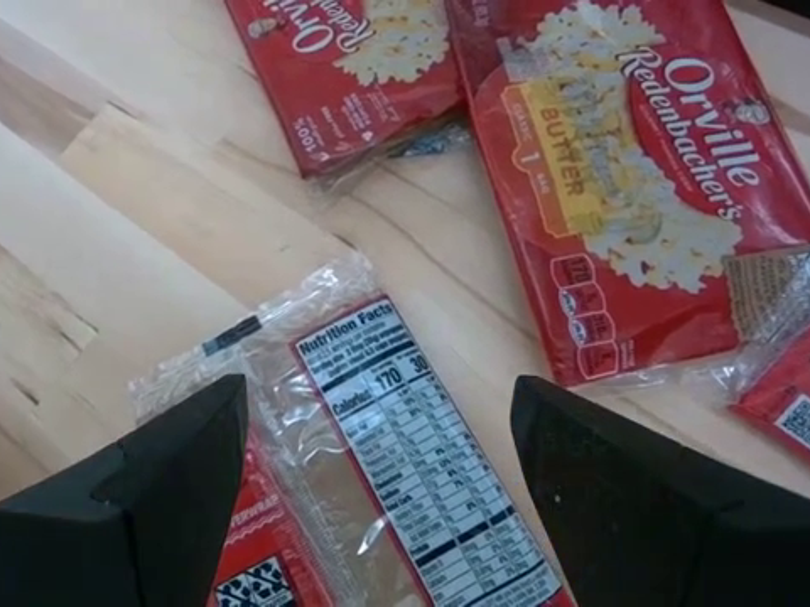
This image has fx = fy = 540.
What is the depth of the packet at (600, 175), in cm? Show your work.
Physical size ≈ 10.4 cm
Endpoints: (501, 207), (777, 119)
Size in pixels = √((777 − 501)² + (207 − 119)²) = 290 px
Depth = focal length × physical size / size in pixels = 540 × 10.4 / 290 = 19.4 cm
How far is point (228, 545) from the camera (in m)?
0.182
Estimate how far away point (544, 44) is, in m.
0.213
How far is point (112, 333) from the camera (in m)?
0.217
